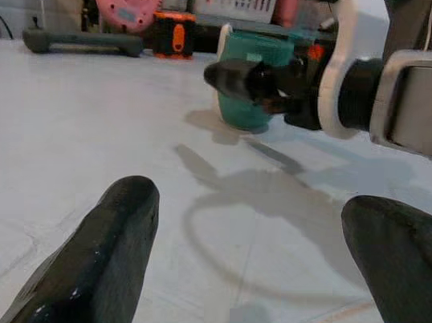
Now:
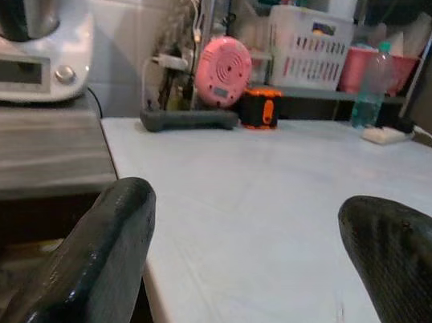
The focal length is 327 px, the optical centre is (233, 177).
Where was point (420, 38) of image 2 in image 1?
out of view
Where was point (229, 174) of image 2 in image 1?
[89, 92]
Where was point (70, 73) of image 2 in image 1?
out of view
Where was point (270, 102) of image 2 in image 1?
[180, 26]
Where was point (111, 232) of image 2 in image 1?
on the gripper
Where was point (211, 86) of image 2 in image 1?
[113, 6]
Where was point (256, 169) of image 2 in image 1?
[128, 89]
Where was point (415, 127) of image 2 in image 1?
hidden
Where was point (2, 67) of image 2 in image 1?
out of view
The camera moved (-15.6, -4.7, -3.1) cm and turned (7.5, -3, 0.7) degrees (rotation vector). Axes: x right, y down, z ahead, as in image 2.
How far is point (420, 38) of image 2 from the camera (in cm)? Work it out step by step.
In image 1: out of view, so can't triangulate
Estimated depth ≈ 97.8 cm
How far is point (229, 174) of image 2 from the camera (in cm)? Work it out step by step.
In image 1: (89, 92)
Lens distortion: small
Without the rotation = (89, 92) rotated by (-7.5, 3, -0.7) degrees = (111, 139)
Parallax in x = 111 - 229 = -118 px
Pixels from centre = 111 - 233 = -122 px
Depth = (focal length * move right - pixels from centre * move ahead) / parallax = (327 * (-15.6) - (-122) * (-3.1)) / (-118) = (-5101.2 - 378.2) / (-118) = -5479.4 / (-118) = 46.4 cm
